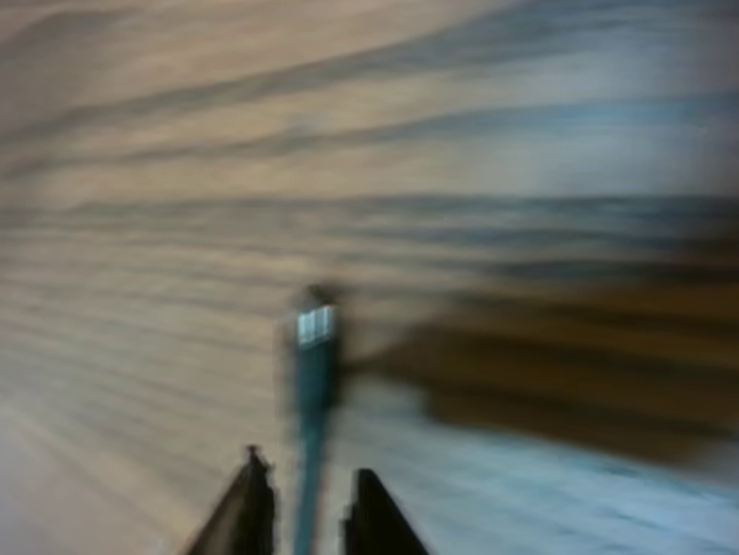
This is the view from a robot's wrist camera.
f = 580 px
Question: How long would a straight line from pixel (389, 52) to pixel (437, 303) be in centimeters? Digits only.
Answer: 3.9

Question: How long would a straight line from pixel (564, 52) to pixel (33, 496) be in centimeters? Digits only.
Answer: 22.3

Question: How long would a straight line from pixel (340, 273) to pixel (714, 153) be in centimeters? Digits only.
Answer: 5.7

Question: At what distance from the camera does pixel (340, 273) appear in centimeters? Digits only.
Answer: 10.3

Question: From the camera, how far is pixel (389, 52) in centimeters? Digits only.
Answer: 8.5

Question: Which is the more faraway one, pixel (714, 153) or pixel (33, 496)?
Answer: pixel (33, 496)

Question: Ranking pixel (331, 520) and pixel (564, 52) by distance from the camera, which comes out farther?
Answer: pixel (331, 520)

